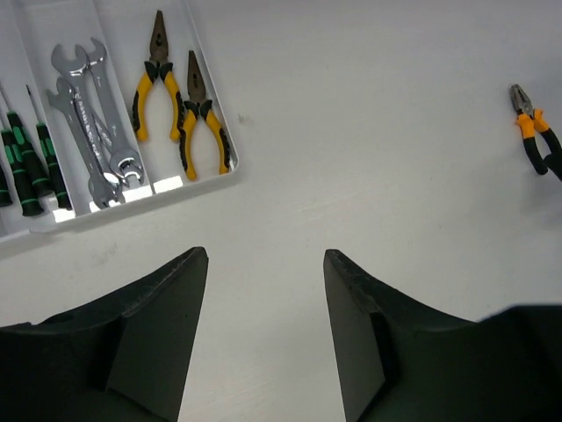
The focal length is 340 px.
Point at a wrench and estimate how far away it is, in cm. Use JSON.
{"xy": [104, 192], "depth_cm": 37.9}
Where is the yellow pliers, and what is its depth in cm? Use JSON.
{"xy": [156, 66], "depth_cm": 40.4}
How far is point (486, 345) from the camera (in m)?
0.042
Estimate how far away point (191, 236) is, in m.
0.404
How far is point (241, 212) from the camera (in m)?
0.419
